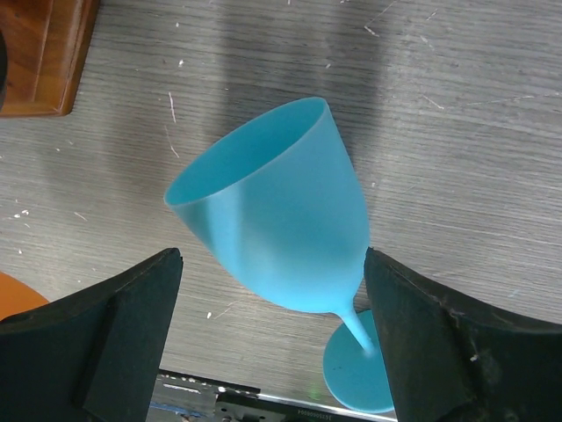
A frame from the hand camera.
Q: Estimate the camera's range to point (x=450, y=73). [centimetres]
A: 16.4 centimetres.
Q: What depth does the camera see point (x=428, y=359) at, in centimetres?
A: 8.8 centimetres.
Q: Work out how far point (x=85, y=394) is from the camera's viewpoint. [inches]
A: 3.0 inches.
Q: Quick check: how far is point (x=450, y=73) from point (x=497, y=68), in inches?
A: 0.8 inches.
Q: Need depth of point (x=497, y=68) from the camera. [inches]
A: 6.3 inches.
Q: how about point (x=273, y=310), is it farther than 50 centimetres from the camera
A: No.
